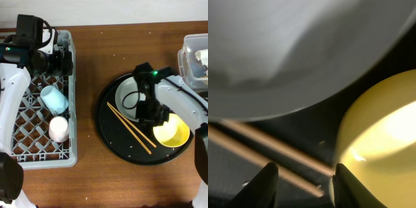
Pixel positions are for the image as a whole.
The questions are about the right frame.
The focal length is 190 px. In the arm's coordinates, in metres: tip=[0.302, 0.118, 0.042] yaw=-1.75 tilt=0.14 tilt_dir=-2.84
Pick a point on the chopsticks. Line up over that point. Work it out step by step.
Chopsticks: at (266, 144)
Where the gripper would land: (300, 118)
Error right in the image ≈ -0.026 m
Error up in the image ≈ -0.022 m
Image right, in the arm's axes = (cos(yaw), sin(yaw)) = (cos(-1.75), sin(-1.75)) = (-0.178, -0.984)
Image up, in the arm's axes = (-sin(yaw), cos(yaw)) = (0.984, -0.178)
Move = error right · image right + error up · image up = -0.026 · (-0.178, -0.984) + (-0.022) · (0.984, -0.178) = (-0.017, 0.029) m
Goal = tip + move = (0.302, 0.118) + (-0.017, 0.029) = (0.285, 0.147) m
Distance to move = √((-0.017)² + 0.029²) = 0.034 m
Lined up already (within 0.02 m)? 0.034 ≥ 0.02, so no
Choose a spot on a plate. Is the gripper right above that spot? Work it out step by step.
Plate: at (266, 47)
Where the gripper would land: (300, 118)
Error right in the image ≈ -0.019 m
Error up in the image ≈ 0.051 m
Image right, in the arm's axes = (cos(yaw), sin(yaw)) = (cos(-1.75), sin(-1.75)) = (-0.178, -0.984)
Image up, in the arm's axes = (-sin(yaw), cos(yaw)) = (0.984, -0.178)
Move = error right · image right + error up · image up = -0.019 · (-0.178, -0.984) + 0.051 · (0.984, -0.178) = (0.054, 0.010) m
Goal = tip + move = (0.302, 0.118) + (0.054, 0.010) = (0.356, 0.128) m
Distance to move = √(0.054² + 0.010²) = 0.055 m
Lined up (within 0.02 m)? 0.055 ≥ 0.02, so no
